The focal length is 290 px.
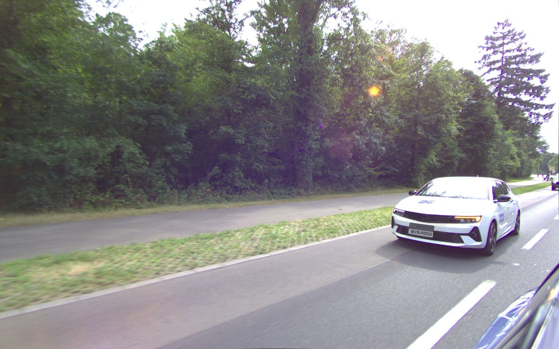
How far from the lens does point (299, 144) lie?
16821 mm

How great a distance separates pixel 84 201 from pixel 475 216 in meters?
10.7

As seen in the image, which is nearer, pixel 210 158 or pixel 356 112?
pixel 210 158

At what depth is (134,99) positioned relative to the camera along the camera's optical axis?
11354 mm

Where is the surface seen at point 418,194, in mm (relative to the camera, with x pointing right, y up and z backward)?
(3304, -515, -6672)

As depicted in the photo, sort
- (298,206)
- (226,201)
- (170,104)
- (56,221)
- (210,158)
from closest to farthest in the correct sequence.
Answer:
(56,221) < (298,206) < (226,201) < (170,104) < (210,158)

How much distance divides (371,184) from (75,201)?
19.5 meters

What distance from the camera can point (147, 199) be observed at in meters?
11.7

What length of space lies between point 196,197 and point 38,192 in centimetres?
496

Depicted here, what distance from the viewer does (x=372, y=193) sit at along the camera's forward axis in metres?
17.5

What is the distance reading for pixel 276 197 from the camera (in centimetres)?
1463

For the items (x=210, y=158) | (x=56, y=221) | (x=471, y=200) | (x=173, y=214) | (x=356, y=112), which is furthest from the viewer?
(x=356, y=112)

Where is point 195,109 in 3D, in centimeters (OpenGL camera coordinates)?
(-507, 376, -1818)

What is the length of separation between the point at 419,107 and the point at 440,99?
7.35 feet

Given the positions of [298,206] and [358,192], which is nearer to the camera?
[298,206]

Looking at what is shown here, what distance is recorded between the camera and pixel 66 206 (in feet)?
29.9

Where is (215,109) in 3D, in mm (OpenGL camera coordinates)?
(-3307, 3247, -15700)

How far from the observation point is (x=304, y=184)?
1711cm

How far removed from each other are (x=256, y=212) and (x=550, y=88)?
59.7 metres

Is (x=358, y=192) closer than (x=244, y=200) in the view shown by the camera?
No

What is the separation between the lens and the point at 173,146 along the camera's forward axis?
481 inches

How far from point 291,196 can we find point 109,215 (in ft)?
30.2

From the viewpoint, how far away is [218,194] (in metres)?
13.2
